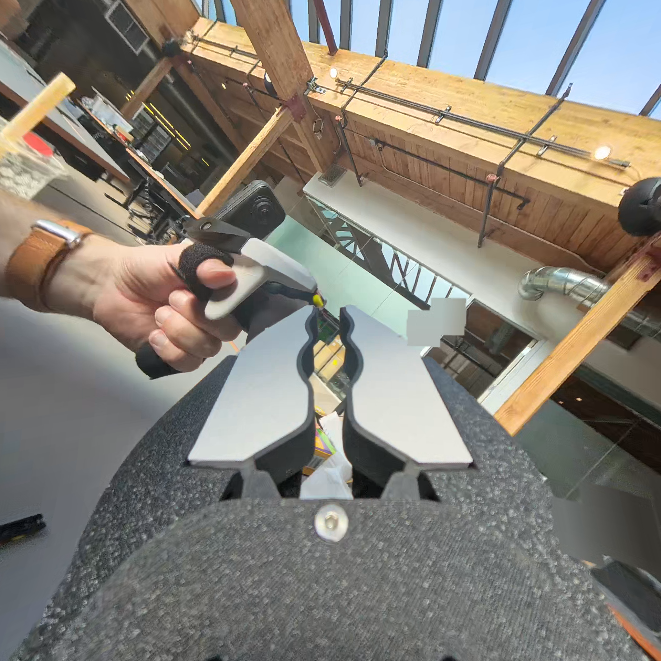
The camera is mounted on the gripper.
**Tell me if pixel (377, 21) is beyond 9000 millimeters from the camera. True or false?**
False.

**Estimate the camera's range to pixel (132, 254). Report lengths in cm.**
~21 centimeters.

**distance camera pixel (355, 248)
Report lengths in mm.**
~4800 millimeters.

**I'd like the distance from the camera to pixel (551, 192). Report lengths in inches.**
~104 inches.

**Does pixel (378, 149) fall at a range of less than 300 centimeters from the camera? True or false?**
False.

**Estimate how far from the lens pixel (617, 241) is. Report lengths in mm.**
~2915 millimeters.

